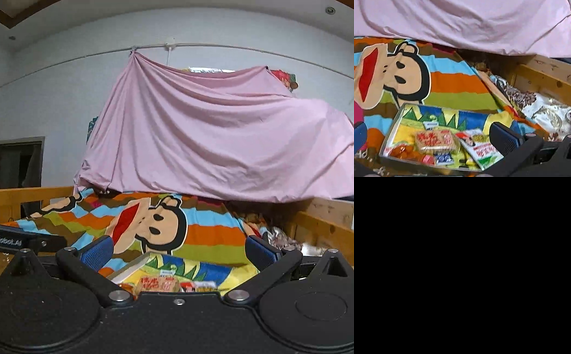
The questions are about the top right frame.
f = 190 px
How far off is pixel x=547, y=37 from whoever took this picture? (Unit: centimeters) Depth: 88.2 centimeters.
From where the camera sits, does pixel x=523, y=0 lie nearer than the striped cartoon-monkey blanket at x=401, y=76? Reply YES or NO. NO.
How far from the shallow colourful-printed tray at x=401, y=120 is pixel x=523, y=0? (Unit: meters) roughly 0.769 meters
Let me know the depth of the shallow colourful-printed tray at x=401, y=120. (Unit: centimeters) 54.2 centimeters, roughly.
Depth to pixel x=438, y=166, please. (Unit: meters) I'd estimate 0.370 meters.
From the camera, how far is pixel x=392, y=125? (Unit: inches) It's 18.4 inches away.
